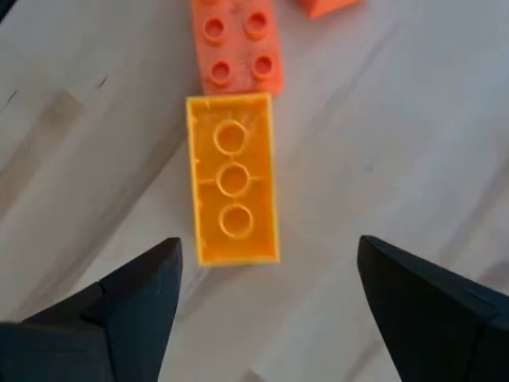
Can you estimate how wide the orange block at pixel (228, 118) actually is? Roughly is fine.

~3 cm

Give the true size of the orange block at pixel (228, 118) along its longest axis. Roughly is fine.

~7 cm

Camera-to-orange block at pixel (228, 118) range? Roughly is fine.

~14 cm

